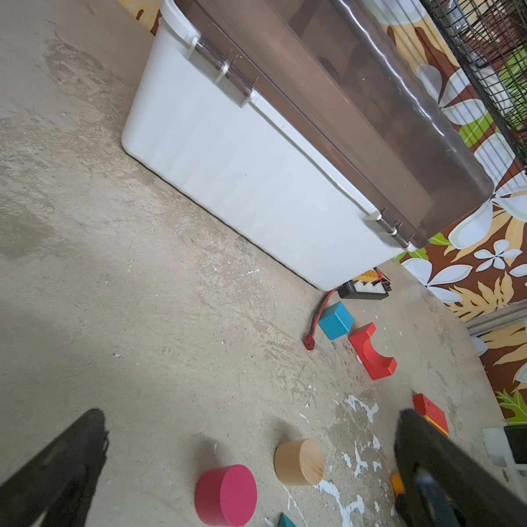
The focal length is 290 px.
**Question:** Suppose a cable pulls the red block @ (380, 365) and the tan cylinder @ (298, 458) toward the lens at the same speed. Does the tan cylinder @ (298, 458) arrive first?
**Answer:** Yes.

**Question:** Pick the item nearer the photo's right edge: the pink cylinder @ (225, 492) or the red block @ (380, 365)?
**Answer:** The red block.

**Question:** From the camera's view, does the teal block @ (336, 319) add to the count of things on the gripper's left side?
**Answer:** No.

**Question:** Would a leftward swipe starting at the tan cylinder @ (298, 458), as seen by the camera, head toward the red block @ (380, 365)?
**Answer:** No.

**Question:** If a scanner read this picture from top to bottom, which of the teal block @ (336, 319) or the tan cylinder @ (298, 458) would get scanned last?
**Answer:** The tan cylinder.

**Question:** Listing the teal block @ (336, 319) and the pink cylinder @ (225, 492) by position from left to right, someone accidentally reversed the order. Which ended up last, the teal block @ (336, 319) or the pink cylinder @ (225, 492)?
**Answer:** The pink cylinder.

